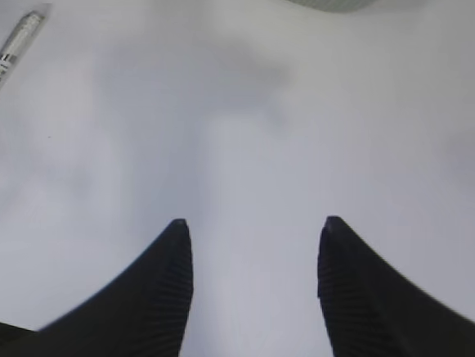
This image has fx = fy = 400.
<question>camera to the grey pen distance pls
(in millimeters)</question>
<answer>355</answer>
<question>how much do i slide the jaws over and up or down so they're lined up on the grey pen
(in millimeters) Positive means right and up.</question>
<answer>[-196, 16]</answer>
